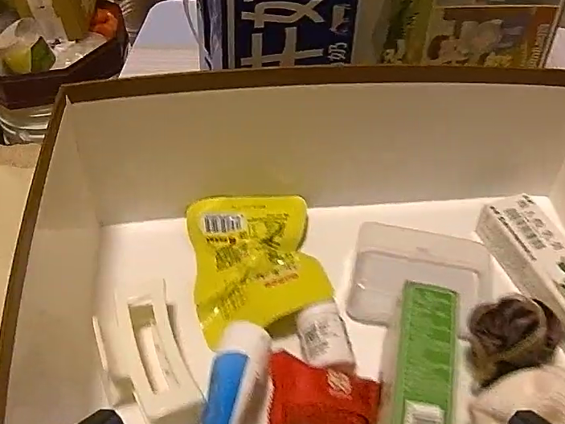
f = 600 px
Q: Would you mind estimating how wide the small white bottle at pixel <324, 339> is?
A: Around 0.026 m across.
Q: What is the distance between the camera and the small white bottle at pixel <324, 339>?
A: I'd say 0.326 m.
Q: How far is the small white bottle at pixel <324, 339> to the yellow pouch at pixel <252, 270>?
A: They're about 0.066 m apart.
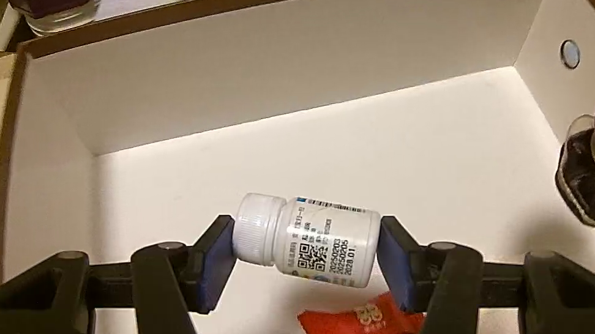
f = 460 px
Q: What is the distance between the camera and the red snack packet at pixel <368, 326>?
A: I'd say 0.221 m.
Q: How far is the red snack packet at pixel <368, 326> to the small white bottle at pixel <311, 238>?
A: They're about 0.115 m apart.
